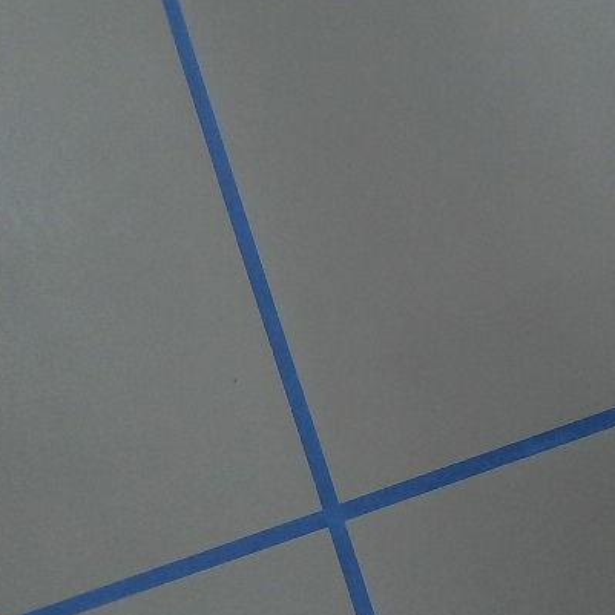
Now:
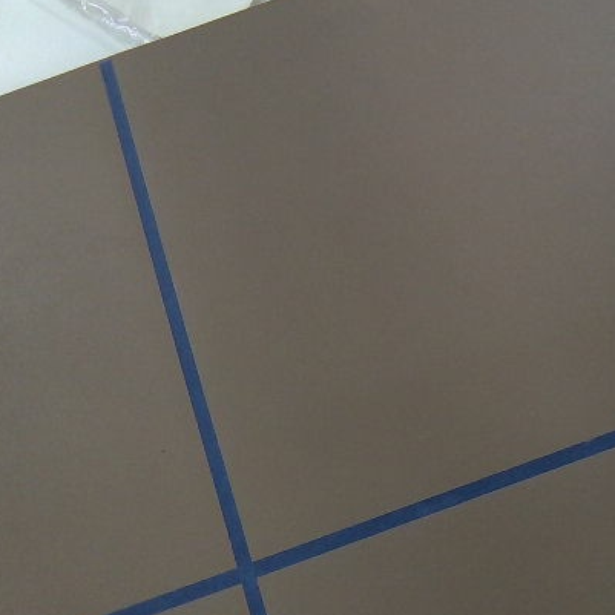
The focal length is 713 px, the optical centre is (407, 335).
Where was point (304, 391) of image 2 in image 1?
[392, 314]
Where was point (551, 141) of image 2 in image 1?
out of view
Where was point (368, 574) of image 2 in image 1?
[471, 518]
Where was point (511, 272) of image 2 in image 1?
out of view
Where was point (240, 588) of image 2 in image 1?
[326, 532]
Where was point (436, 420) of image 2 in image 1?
[545, 347]
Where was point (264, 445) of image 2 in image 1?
[349, 374]
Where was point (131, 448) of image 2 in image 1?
[197, 377]
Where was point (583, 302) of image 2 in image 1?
out of view
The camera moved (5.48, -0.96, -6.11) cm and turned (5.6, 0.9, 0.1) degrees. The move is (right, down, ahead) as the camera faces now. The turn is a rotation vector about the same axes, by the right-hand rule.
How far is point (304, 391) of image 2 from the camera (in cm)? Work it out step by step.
Match in image 1: (392, 314)
Lens distortion: small
Corrected for the turn = (392, 314) rotated by (-5.6, -0.9, -0.1) degrees = (381, 384)
Parallax in x = 381 - 304 = 77 px
Pixels from centre = 381 - 407 = -26 px
Depth = (focal length × move right - pixels from centre × move ahead) / parallax = (713 × 5.48 - (-26) × (-6.11)) / 77 = (3907.24 - 158.86) / 77 = 3748.38 / 77 = 48.7 cm
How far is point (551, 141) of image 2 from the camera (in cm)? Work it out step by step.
Match in image 1: out of view, so can't triangulate
Depth by eye ≈ 51.3 cm
